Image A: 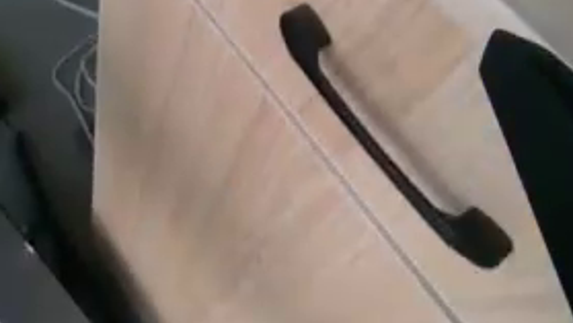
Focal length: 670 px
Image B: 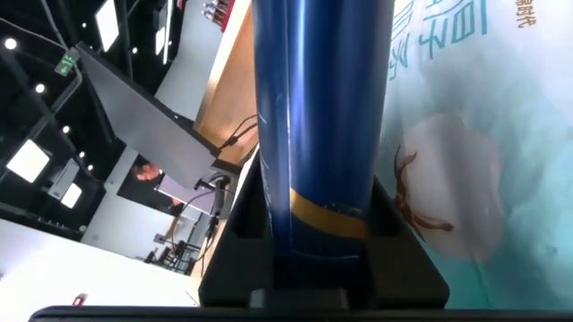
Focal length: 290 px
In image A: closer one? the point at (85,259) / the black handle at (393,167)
the black handle at (393,167)
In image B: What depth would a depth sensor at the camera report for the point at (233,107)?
748 mm
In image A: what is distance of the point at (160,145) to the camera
586 mm
